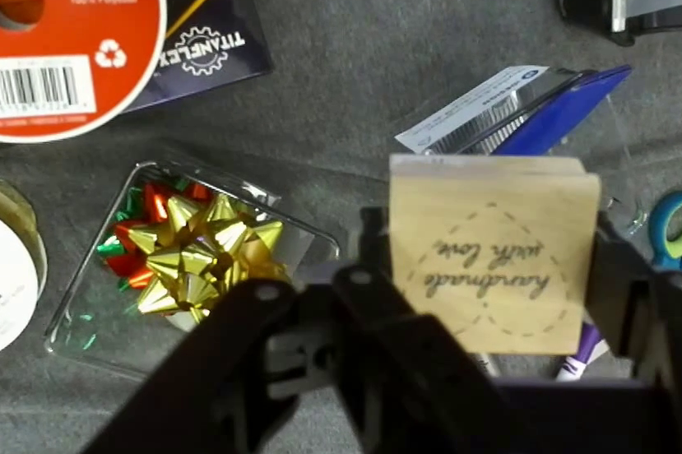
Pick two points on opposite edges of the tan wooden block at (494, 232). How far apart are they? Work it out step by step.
Actual size ≈ 5.6 cm
Endpoints: (491, 354), (496, 156)
Apparent size = √((496 - 491)² + (354 - 156)²) = 198 px
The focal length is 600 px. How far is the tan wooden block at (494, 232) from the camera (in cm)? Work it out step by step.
Depth = focal length · actual size / apparent size = 600 · 5.6 / 198 = 17.0 cm
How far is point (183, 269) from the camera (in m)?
0.256
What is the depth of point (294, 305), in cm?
11.9
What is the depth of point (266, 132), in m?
0.340
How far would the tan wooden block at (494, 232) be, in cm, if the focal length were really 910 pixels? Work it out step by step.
Depth = focal length · actual size / apparent size = 910 · 5.6 / 198 = 25.7 cm
